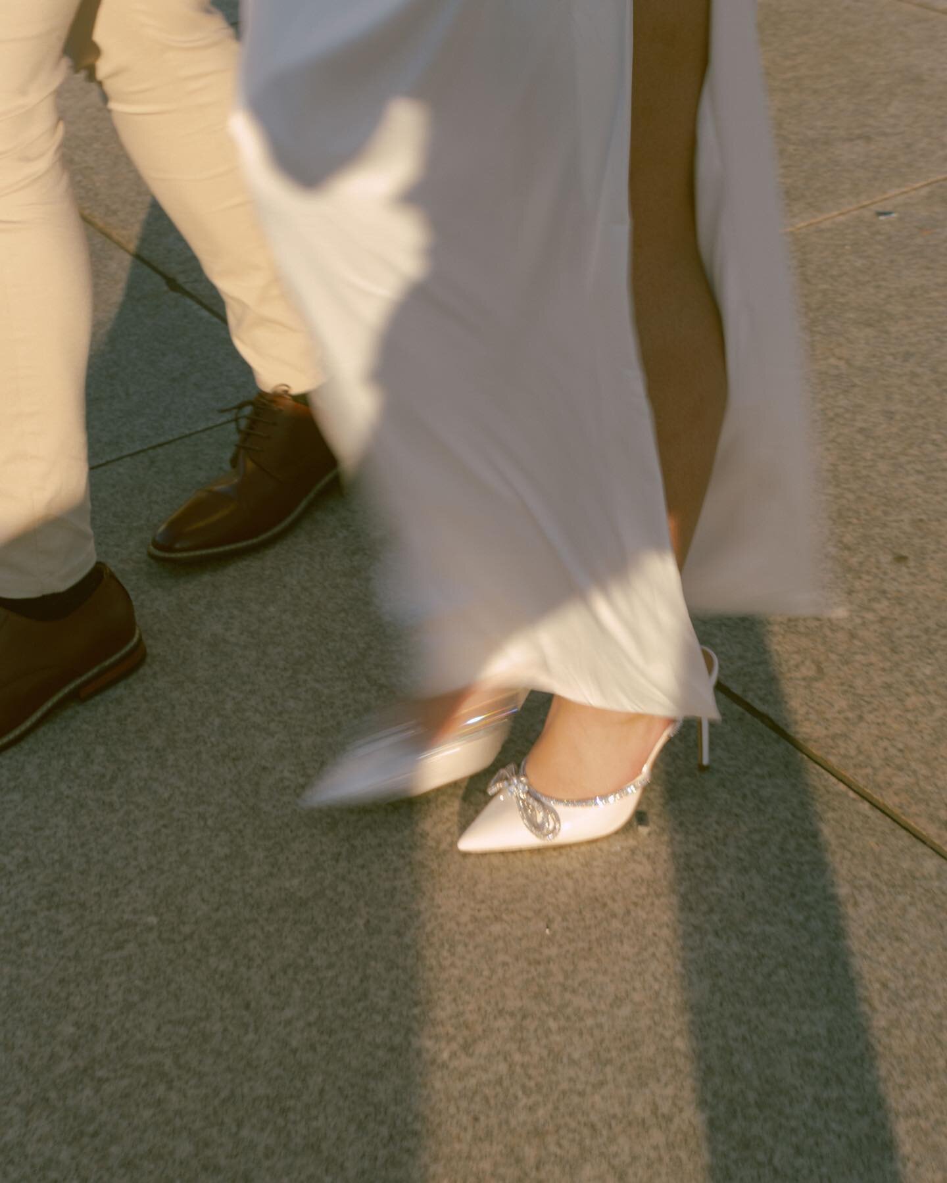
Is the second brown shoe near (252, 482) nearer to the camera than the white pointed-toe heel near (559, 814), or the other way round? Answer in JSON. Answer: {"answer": "white pointed-toe heel"}
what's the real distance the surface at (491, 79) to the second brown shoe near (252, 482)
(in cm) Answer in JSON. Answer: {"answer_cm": 66.5}
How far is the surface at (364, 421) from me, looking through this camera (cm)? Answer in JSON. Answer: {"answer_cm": 124.4}
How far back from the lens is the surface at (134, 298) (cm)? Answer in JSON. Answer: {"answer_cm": 223.4}
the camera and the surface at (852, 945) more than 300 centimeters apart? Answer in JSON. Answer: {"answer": false}
